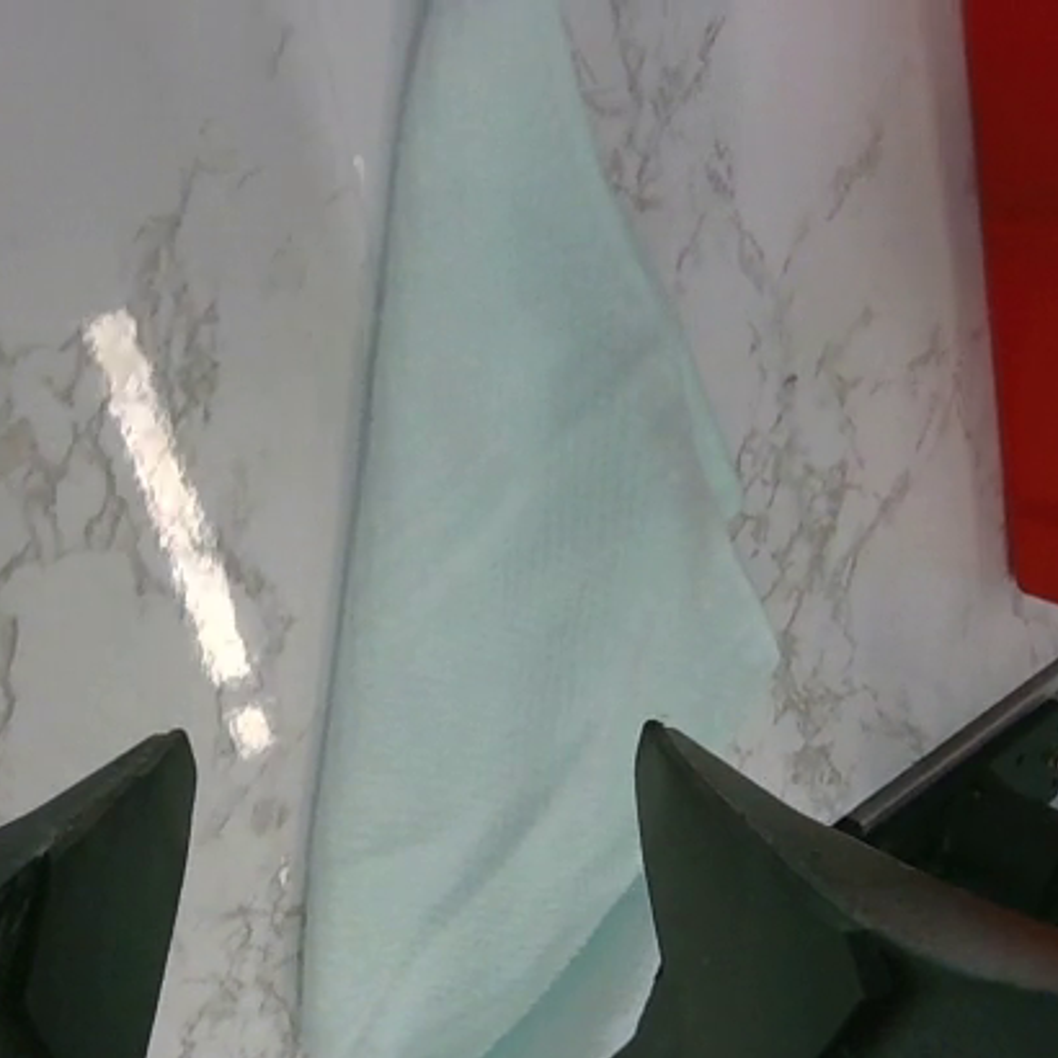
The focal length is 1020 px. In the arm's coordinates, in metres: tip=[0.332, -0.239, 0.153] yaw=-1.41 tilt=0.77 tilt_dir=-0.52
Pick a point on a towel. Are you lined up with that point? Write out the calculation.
Towel: pixel (545, 592)
Spot straight below the gripper: (130, 557)
Error right in the image ≈ 0.141 m
Error up in the image ≈ -0.032 m
Image right, in the arm's axes = (cos(yaw), sin(yaw)) = (cos(-1.41), sin(-1.41)) = (0.160, -0.987)
Image up, in the arm's axes = (-sin(yaw), cos(yaw)) = (0.987, 0.160)
Move = error right * image right + error up * image up = 0.141 * (0.160, -0.987) + (-0.032) * (0.987, 0.160) = (-0.009, -0.144) m
Goal = tip + move = (0.332, -0.239) + (-0.009, -0.144) = (0.323, -0.383) m
Distance to move = sqrt((-0.009)^2 + (-0.144)^2) = 0.144 m
Lined up (within 0.02 m)? 0.144 >= 0.02, so no
